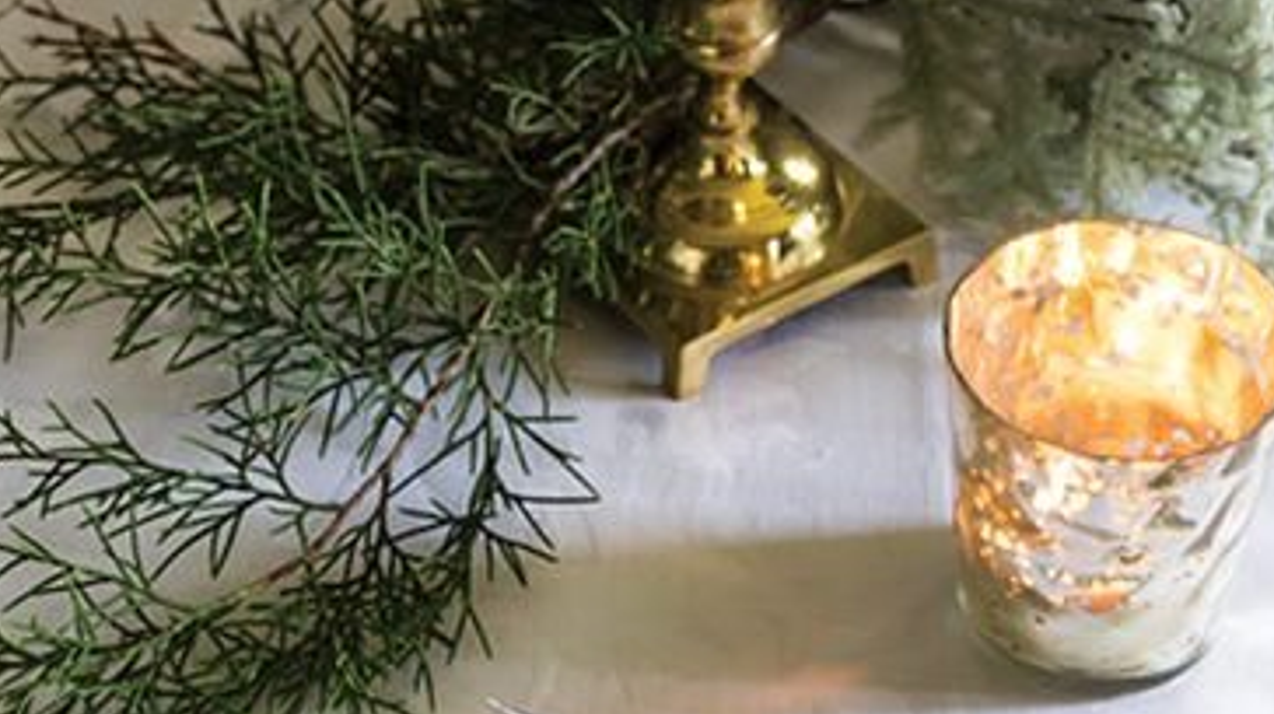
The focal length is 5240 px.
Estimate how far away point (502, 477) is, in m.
1.05
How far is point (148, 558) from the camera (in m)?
1.03
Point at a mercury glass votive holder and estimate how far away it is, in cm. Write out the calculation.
Pixel: (1111, 439)
Edge pixels: (1076, 677), (1142, 222)
Size in the image = √((1142 - 1076)² + (677 - 222)²) = 460 px
Actual size ≈ 8.9 cm
Distance = focal length × actual size / size in the image = 5240 × 8.9 / 460 = 101.4 cm
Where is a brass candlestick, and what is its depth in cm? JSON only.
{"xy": [750, 176], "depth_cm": 106.8}
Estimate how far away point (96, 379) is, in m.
1.06
